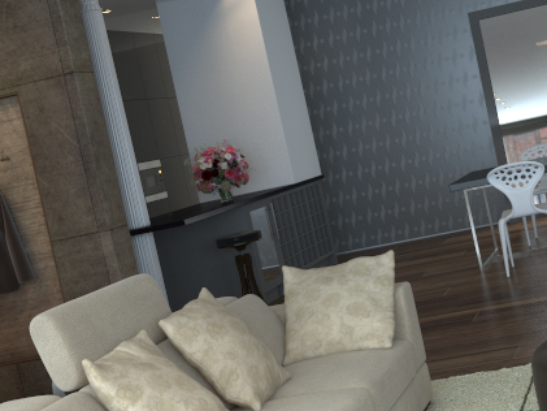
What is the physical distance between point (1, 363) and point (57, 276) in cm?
74

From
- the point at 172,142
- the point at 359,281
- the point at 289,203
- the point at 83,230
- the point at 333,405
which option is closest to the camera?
the point at 333,405

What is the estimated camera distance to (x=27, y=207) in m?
7.69

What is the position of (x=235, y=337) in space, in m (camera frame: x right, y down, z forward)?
(-0.13, 0.49, 4.36)

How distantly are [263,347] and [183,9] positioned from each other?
284 inches

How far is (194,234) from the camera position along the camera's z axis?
999 cm

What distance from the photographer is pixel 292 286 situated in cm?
519

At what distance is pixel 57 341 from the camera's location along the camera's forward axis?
149 inches

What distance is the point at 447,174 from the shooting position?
1243cm

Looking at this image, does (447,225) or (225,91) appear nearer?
(225,91)

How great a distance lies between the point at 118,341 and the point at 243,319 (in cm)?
95

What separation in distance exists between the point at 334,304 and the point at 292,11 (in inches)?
323

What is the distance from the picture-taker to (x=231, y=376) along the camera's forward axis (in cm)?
424

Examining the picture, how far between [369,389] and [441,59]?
27.6ft

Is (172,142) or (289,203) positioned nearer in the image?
(289,203)

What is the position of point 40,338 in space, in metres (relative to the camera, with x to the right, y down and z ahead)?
(-0.73, 0.42, 3.80)

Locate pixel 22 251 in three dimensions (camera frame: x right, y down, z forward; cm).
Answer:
(-158, 29, 764)

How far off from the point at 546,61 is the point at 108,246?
6.17 m

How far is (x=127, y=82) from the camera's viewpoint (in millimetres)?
13404

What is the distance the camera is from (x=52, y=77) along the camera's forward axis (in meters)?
7.42

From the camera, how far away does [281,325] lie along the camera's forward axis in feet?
17.0

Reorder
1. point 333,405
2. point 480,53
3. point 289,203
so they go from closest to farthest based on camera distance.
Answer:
point 333,405 < point 289,203 < point 480,53

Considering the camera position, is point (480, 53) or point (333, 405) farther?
point (480, 53)
